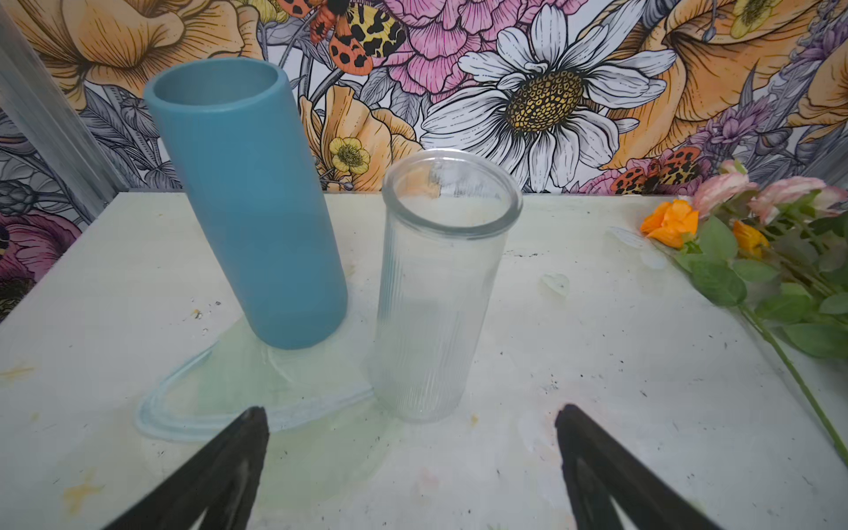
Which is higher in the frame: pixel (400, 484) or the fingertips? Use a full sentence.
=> The fingertips are higher in the frame.
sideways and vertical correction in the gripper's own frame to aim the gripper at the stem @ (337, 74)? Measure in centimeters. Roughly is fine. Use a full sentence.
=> To line the gripper up with the stem @ (337, 74) in its own frame, it should move 10 cm left and 11 cm up.
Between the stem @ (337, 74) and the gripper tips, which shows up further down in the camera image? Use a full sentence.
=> The gripper tips are further down in the camera image.
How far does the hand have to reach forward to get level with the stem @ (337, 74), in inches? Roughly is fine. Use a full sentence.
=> The gripper's remaining advance to be level with the stem @ (337, 74) is 14 in.
